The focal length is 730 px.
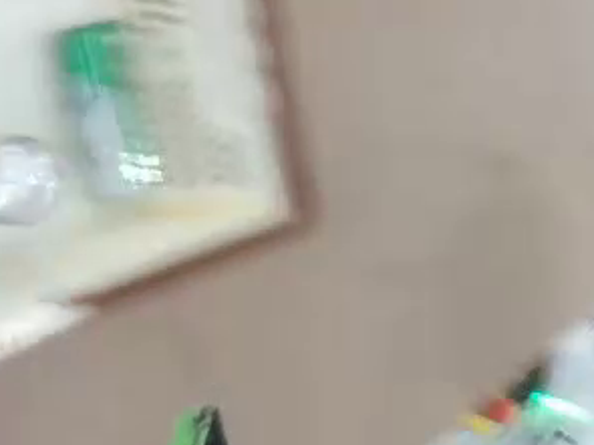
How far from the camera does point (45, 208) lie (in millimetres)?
412

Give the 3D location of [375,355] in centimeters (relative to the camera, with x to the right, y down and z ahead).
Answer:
(7.8, 13.5, 73.4)

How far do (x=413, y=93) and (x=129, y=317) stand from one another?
0.375 meters

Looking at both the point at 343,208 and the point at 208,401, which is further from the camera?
the point at 343,208

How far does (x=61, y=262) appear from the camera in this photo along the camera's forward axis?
476 mm

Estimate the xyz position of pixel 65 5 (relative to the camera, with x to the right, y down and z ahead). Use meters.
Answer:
(-0.183, -0.166, 0.534)

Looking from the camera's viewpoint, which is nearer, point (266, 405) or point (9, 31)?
point (9, 31)

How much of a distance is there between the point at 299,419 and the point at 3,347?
1.293ft

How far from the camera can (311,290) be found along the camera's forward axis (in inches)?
26.98

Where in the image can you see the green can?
(105,109)

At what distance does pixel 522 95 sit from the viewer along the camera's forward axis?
33.93 inches

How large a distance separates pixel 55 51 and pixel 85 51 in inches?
1.84

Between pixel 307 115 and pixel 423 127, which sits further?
pixel 423 127

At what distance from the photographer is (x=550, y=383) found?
1.087m

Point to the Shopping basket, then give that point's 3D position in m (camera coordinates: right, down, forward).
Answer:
(260,109), at (-0.022, -0.065, 0.420)

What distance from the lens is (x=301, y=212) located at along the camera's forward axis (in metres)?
0.426

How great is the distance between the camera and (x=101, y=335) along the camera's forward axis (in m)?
0.567

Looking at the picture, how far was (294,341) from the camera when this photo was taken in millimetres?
677

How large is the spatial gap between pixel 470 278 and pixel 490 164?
13.6 cm
